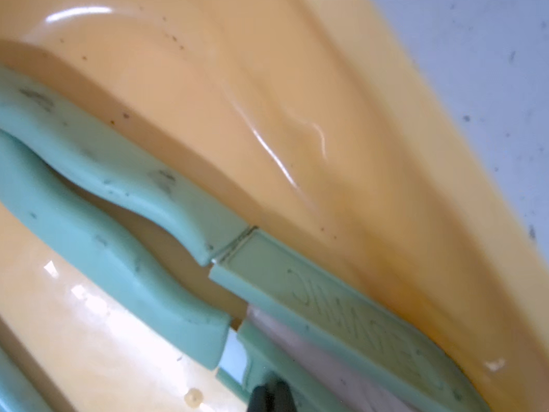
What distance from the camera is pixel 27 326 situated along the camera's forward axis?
10.6 cm

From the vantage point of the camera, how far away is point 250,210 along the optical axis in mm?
103

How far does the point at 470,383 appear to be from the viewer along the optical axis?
106mm

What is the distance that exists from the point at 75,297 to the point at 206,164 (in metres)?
0.06

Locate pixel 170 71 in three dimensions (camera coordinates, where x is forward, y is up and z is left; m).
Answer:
(0.097, 0.035, 0.029)

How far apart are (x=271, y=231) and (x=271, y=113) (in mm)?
32

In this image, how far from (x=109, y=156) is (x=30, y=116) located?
2.1cm

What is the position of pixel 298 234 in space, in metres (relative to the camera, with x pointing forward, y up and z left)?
(0.104, -0.008, -0.007)

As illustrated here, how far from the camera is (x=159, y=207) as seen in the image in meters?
0.09

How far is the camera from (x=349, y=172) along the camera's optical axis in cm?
10.4

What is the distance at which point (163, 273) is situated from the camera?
9.7 centimetres

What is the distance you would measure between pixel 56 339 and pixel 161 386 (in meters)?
0.04

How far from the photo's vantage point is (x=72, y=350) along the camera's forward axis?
107mm

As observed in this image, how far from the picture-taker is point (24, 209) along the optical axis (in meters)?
0.09

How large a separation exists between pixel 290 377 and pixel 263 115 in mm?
67

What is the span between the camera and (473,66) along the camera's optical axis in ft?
0.33

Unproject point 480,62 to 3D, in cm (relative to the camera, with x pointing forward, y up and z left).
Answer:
(10.0, 3.8, -5.8)

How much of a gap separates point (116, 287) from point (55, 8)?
0.235 feet
